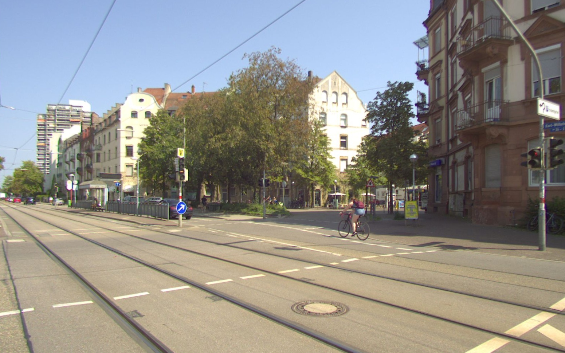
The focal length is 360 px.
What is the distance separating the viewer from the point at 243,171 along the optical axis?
1407 inches

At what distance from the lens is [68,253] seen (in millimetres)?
9708

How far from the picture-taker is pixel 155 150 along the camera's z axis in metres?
45.4

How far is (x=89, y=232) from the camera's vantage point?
53.6 ft

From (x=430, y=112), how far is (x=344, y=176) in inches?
1082

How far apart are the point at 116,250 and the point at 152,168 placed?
121ft

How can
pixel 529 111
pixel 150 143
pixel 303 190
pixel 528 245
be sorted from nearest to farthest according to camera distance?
pixel 528 245 < pixel 529 111 < pixel 150 143 < pixel 303 190

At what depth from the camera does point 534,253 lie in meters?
10.0

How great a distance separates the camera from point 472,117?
62.2ft

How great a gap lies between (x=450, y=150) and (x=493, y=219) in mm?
11109

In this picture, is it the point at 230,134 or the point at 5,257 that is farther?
the point at 230,134

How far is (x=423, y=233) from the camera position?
1547 centimetres

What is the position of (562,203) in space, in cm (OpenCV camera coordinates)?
(1028, 97, 1331)

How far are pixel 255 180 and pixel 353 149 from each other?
30304mm

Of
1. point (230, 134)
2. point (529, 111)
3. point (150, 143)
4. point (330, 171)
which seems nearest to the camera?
point (529, 111)

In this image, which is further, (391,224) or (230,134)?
(230,134)

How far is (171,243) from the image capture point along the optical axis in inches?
476

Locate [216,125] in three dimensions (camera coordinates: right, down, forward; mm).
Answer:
(-6445, -4818, 35943)

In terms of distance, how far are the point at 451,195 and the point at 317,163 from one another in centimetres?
2376

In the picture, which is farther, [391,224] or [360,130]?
[360,130]

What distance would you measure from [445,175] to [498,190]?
36.4 feet

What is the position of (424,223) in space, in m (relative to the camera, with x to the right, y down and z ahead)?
(7.97, 2.57, 20.27)

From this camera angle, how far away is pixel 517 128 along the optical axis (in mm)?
16253
